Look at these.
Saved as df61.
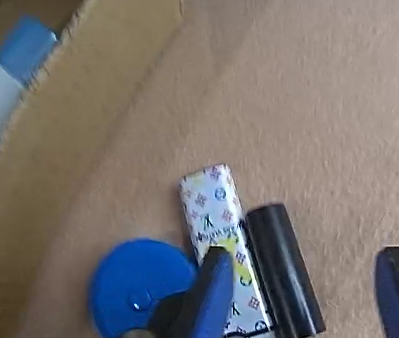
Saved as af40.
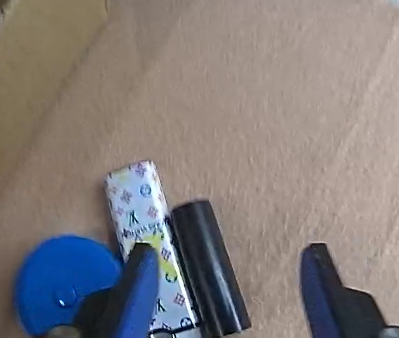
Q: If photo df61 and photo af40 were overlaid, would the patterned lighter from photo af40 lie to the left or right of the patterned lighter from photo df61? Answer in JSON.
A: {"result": "left"}
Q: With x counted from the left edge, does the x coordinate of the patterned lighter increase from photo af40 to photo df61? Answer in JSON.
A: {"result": "yes"}
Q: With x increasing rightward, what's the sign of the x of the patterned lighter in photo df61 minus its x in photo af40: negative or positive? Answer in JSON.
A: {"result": "positive"}
